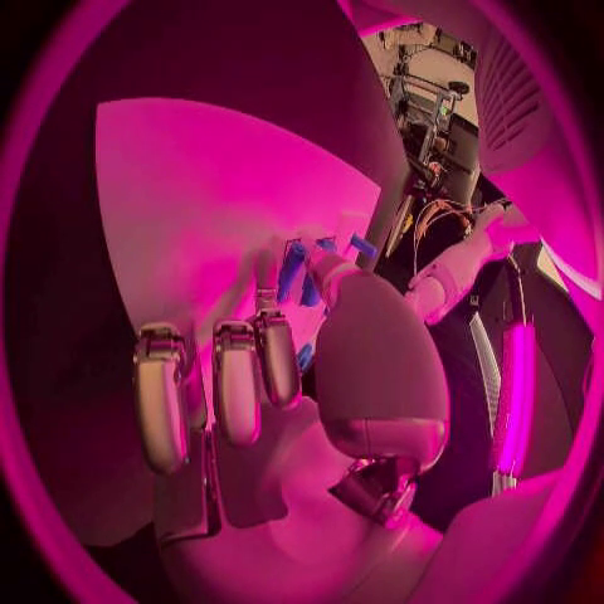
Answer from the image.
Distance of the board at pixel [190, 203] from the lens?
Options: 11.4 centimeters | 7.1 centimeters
7.1 centimeters
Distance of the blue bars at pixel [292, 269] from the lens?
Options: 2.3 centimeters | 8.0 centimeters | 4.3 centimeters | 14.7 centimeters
14.7 centimeters
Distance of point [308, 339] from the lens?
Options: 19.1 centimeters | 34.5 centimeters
34.5 centimeters
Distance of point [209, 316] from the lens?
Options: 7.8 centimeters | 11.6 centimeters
11.6 centimeters
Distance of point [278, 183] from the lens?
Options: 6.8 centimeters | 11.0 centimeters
11.0 centimeters
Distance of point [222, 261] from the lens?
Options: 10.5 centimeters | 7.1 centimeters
10.5 centimeters
